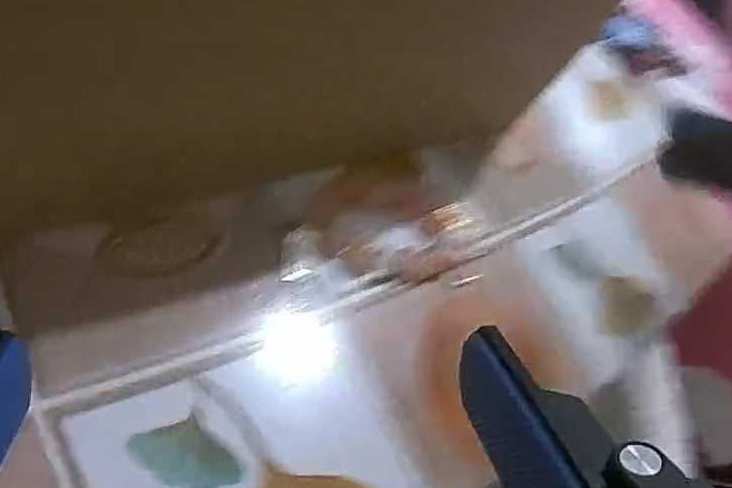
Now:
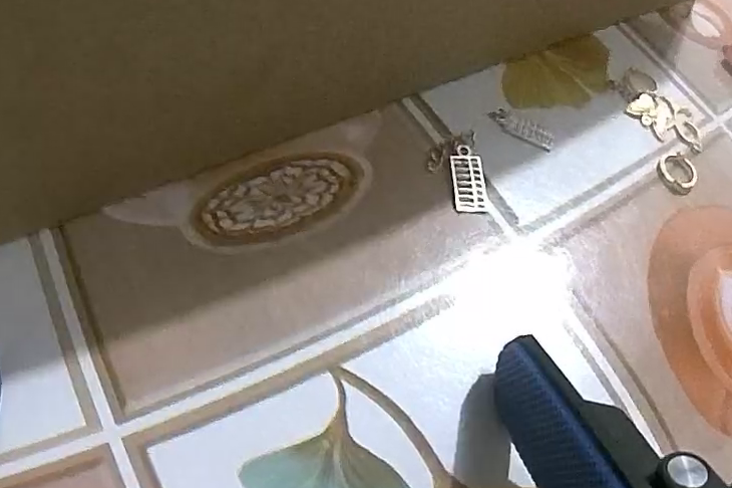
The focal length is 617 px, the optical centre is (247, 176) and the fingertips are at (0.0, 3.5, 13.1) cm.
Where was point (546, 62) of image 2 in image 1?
[376, 170]
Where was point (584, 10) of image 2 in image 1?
[417, 133]
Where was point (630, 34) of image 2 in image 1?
[445, 157]
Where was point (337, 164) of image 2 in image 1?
[208, 227]
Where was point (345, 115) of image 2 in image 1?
[222, 191]
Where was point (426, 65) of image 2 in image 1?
[289, 161]
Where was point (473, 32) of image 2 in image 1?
[330, 141]
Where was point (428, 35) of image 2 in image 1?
[295, 147]
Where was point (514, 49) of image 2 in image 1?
[357, 155]
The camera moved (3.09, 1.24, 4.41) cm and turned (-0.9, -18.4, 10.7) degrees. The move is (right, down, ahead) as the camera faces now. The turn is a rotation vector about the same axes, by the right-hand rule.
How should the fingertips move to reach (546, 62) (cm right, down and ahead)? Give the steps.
Match in image 1: (376, 170)
Lens distortion: too large to triangulate
Depth by eye ≈ 17.0 cm
Right of the camera ≈ 9.1 cm
Down from the camera ≈ -3.5 cm
Offset = (right, down, depth) - fingertips = (9.1, -3.5, 17.0) - (0.0, 3.5, 13.1) = (9.1, -7.0, 3.9) cm
Between the fingers? no
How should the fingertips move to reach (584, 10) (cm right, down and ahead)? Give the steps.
Match in image 1: (417, 133)
Lens distortion: too large to triangulate
Depth by eye ≈ 16.6 cm
Right of the camera ≈ 10.4 cm
Down from the camera ≈ -5.1 cm
Offset = (right, down, depth) - fingertips = (10.4, -5.1, 16.6) - (0.0, 3.5, 13.1) = (10.4, -8.6, 3.5) cm
Between the fingers? no
